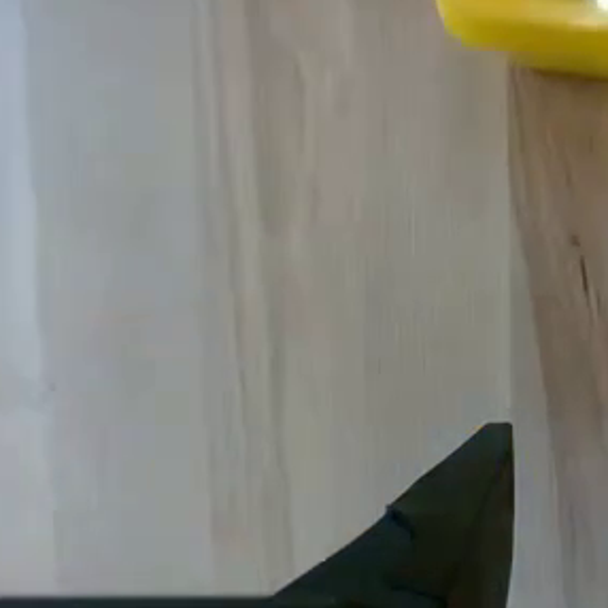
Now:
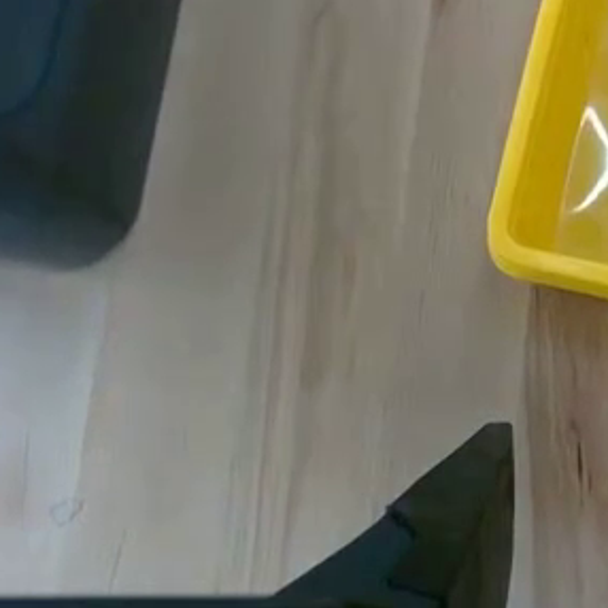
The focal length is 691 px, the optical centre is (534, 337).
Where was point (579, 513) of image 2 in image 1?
[589, 333]
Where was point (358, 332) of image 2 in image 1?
[316, 159]
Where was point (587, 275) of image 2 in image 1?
[560, 21]
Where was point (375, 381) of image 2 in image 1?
[344, 213]
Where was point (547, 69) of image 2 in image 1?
out of view
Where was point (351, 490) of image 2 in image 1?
[337, 335]
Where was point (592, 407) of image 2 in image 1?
[591, 214]
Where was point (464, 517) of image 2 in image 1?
on the gripper
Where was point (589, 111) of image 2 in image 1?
out of view
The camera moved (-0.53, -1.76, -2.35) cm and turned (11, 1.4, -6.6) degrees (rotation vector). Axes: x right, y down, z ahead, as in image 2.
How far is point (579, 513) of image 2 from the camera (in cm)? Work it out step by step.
Match in image 1: (589, 333)
Lens distortion: small
Without the rotation = (589, 333) rotated by (-11, -1.4, 6.6) degrees = (565, 472)
Disparity in y = 472 − 513 = -41 px
Pixels from centre = 472 − 337 = 135 px
Depth = (focal length × move down − pixels from centre × move ahead) / disparity = (691 × (-1.76) − 135 × (-2.35)) / (-41) = (-1216.16 − (-317.25)) / (-41) = -898.91 / (-41) = 21.9 cm
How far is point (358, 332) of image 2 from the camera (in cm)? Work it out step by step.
Match in image 1: (316, 159)
Lens distortion: small
Without the rotation = (316, 159) rotated by (-11, -1.4, 6.6) degrees = (319, 270)
Disparity in y = 270 − 332 = -62 px
Pixels from centre = 270 − 337 = -67 px
Depth = (focal length × move down − pixels from centre × move ahead) / disparity = (691 × (-1.76) − (-67) × (-2.35)) / (-62) = (-1216.16 − 157.45) / (-62) = -1373.61 / (-62) = 22.2 cm
